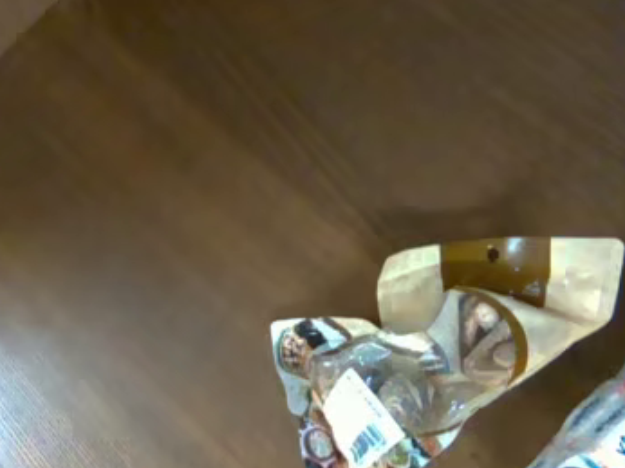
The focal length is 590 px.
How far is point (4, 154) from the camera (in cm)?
47.3
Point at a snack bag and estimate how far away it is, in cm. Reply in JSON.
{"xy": [494, 300], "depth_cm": 34.9}
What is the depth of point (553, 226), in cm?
39.7
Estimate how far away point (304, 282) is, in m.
0.416
